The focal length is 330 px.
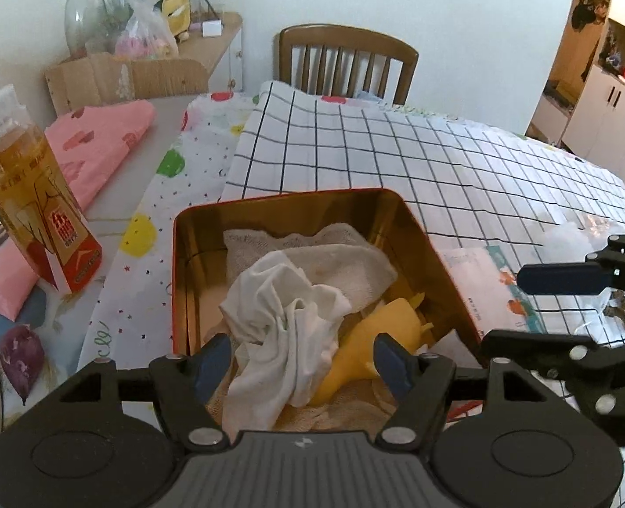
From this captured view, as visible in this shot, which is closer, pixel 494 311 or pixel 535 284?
pixel 535 284

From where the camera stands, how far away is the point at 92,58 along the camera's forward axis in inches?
16.05

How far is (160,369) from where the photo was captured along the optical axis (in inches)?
3.41

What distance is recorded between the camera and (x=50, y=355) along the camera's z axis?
0.664 ft

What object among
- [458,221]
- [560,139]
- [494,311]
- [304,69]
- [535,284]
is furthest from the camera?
[560,139]

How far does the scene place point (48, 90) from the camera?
1.436 feet

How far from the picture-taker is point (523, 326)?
0.785ft

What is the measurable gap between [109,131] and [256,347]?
38.8cm

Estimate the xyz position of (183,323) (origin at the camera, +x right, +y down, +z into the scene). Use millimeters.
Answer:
(-81, 44, 194)

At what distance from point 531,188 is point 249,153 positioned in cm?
42.1

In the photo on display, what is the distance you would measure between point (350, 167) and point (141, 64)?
419 millimetres

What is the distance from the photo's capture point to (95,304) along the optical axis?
24.0 cm

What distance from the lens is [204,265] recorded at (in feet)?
0.870

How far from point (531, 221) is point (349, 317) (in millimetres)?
317

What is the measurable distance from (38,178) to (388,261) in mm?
281

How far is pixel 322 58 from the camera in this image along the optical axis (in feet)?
3.223

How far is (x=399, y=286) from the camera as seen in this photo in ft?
0.877

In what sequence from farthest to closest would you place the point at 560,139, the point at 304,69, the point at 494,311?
the point at 560,139
the point at 304,69
the point at 494,311

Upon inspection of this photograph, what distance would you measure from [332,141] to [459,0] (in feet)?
3.284

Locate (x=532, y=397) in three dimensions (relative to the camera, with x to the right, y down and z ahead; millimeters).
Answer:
(61, 39, 69)

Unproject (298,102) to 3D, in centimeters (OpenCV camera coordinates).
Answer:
(-2.0, -23.2, 46.8)

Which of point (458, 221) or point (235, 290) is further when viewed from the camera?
point (458, 221)

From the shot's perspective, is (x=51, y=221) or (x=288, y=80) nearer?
(x=51, y=221)
